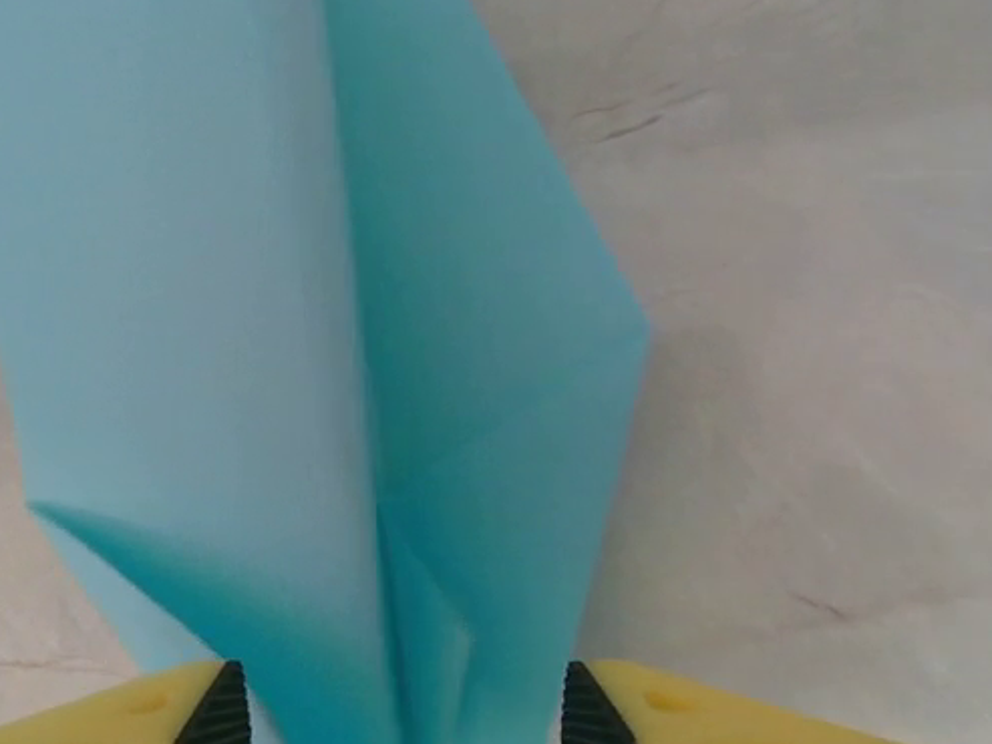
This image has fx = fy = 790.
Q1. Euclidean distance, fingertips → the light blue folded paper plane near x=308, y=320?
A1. Roughly 2.7in.

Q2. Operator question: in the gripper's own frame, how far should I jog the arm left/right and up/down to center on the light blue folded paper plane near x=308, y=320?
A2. Left: 0.6in and up: 1.0in.

